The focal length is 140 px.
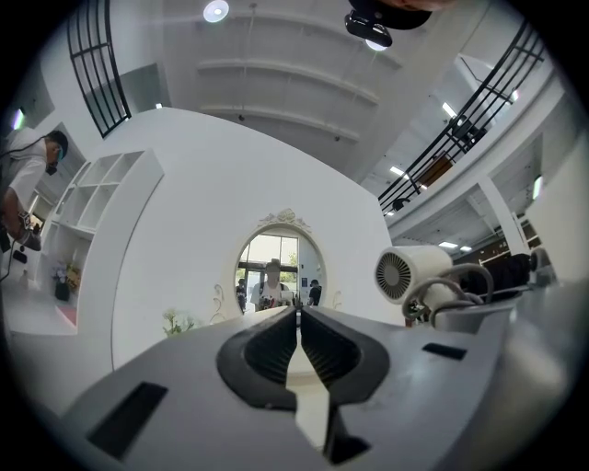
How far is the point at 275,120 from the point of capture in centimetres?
356.6

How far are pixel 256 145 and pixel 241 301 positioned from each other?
1271 millimetres

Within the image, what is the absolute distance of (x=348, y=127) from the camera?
145.09 inches

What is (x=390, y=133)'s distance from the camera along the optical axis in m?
2.981

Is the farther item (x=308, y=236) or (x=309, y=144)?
(x=309, y=144)

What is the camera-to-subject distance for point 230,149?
1032 mm

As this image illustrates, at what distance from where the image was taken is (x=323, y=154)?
4366mm

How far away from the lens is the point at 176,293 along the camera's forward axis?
1.648ft

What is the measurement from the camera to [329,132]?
150.57 inches

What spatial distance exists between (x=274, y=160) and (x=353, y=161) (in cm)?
452.9

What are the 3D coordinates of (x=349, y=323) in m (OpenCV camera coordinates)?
(0.033, 0.055, 0.076)

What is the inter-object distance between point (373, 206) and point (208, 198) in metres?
1.318

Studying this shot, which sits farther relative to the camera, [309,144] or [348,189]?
[309,144]

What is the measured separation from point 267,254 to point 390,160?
19.565 feet

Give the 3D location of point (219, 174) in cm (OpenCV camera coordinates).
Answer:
(-55.0, -44.2, 87.3)

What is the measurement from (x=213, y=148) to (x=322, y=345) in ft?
4.777

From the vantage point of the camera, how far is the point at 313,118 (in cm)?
356.0

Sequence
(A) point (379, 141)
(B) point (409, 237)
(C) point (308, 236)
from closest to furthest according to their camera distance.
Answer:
(C) point (308, 236)
(B) point (409, 237)
(A) point (379, 141)

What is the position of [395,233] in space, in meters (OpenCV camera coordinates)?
(2.090, -0.057, 2.576)

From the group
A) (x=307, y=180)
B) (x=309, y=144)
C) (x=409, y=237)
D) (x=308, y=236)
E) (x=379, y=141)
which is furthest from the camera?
(x=309, y=144)

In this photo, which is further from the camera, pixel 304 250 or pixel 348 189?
pixel 348 189

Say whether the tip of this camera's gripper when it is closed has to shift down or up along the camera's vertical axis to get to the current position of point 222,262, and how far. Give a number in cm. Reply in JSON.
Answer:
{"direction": "down", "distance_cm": 7.6}

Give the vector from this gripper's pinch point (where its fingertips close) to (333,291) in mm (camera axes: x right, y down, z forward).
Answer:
(182, 230, 560)

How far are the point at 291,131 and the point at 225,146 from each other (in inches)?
150.16

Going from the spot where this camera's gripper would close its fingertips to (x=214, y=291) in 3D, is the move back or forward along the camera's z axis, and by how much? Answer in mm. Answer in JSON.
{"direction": "forward", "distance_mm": 442}

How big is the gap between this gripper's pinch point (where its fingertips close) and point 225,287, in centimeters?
58.8

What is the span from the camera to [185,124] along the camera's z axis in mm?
1119
